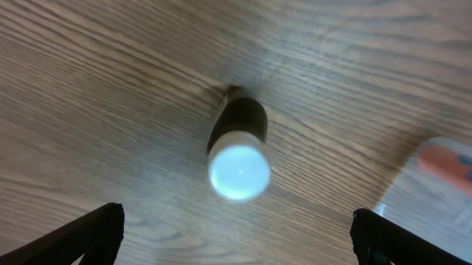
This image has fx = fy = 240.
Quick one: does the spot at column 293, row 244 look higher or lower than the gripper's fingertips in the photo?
The spot at column 293, row 244 is lower in the photo.

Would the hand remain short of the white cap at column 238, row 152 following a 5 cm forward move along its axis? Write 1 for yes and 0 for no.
0

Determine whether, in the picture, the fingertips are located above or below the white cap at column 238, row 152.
The fingertips appear below the white cap at column 238, row 152 in the picture.

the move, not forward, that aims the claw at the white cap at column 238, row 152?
0.2 cm to the right and 1.8 cm up, roughly.

